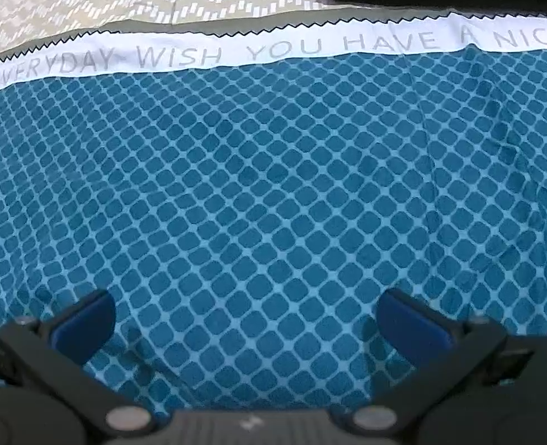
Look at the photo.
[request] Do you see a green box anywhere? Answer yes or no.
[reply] No
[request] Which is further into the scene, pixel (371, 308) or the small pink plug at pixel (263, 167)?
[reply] No small pink plug in view, so I can't say.
